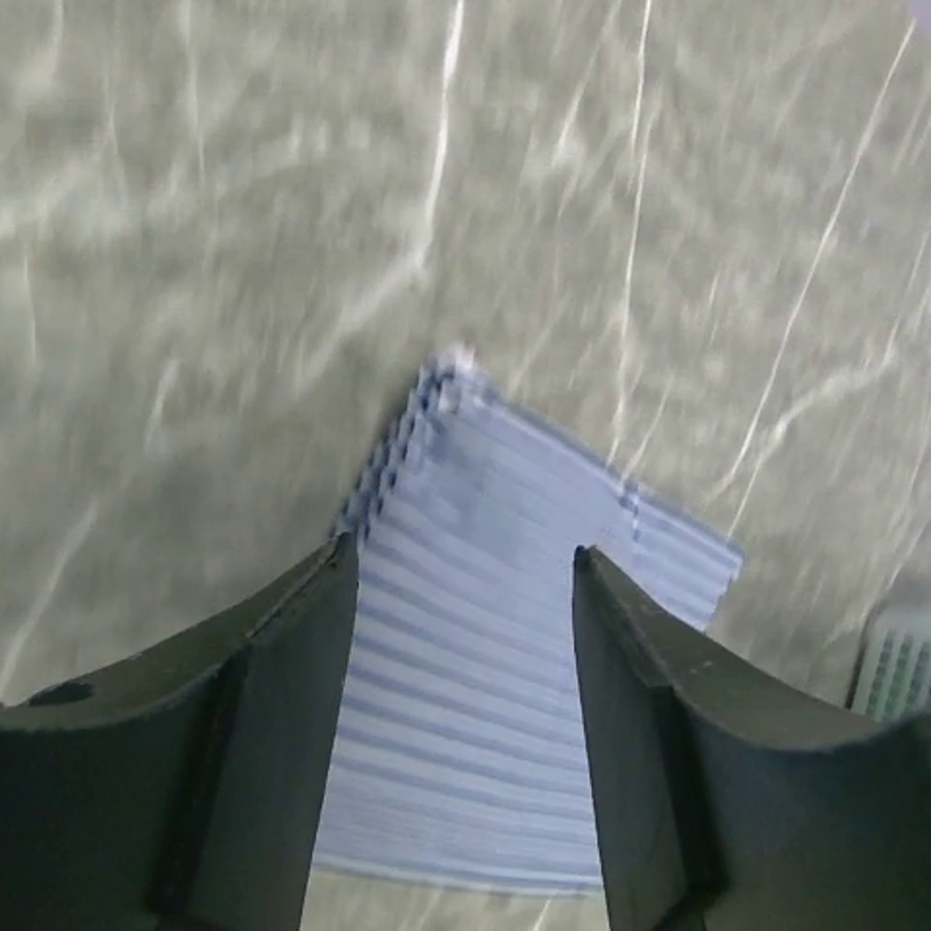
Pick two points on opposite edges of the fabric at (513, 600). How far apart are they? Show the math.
True size ≈ 19.6 cm
Endpoints: (392, 877), (581, 447)
Apparent size = sqrt((581 - 392)^2 + (877 - 447)^2) = 470 px
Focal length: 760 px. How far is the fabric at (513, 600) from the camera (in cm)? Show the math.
Distance from the camera = focal length * true size / apparent size = 760 * 19.6 / 470 = 31.7 cm
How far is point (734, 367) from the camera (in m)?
0.405
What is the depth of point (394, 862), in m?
0.311
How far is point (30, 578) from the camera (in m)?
0.211
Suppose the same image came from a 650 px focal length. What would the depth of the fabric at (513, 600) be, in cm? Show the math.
Distance from the camera = focal length * true size / apparent size = 650 * 19.6 / 470 = 27.1 cm
